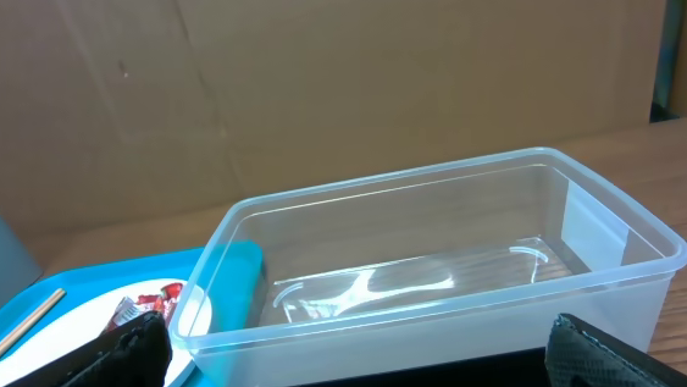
**Question:** Need depth of pixel 309,114 from the camera. Answer in a sentence.
**Answer:** Relative to the camera, pixel 309,114 sits at a depth of 0.592 meters.

**Question:** the depth at pixel 464,11? Tell me briefly.
**Answer:** The range from the camera to pixel 464,11 is 0.537 meters.

**Question:** Say which is more distant from the camera: pixel 326,365 or pixel 109,93. Answer in a sentence.
**Answer:** Ranking pixel 326,365 and pixel 109,93 by depth, the farther comes out as pixel 109,93.

**Question:** What is the depth value of pixel 302,319? Tell me briefly.
**Answer:** Looking through the camera, pixel 302,319 is about 0.373 meters away.

**Question:** Please tell me the depth of pixel 184,243 as seen from the camera. Tell me briefly.
**Answer:** Pixel 184,243 lies at roughly 0.563 meters from the camera.

**Question:** Could you tell me how far apart pixel 184,243 and pixel 309,114 really are? Answer in a sentence.
**Answer:** Pixel 309,114 lies at a distance from pixel 184,243 of about 0.257 meters.

**Question:** Estimate the distance that separates pixel 302,319 and pixel 109,93. Tell me briefly.
**Answer:** The straight-line distance between pixel 302,319 and pixel 109,93 is 0.441 meters.

**Question:** I want to know how far pixel 317,259 is from the camera. Tell me briefly.
**Answer:** Judging by eye, pixel 317,259 is 0.419 meters from the camera.

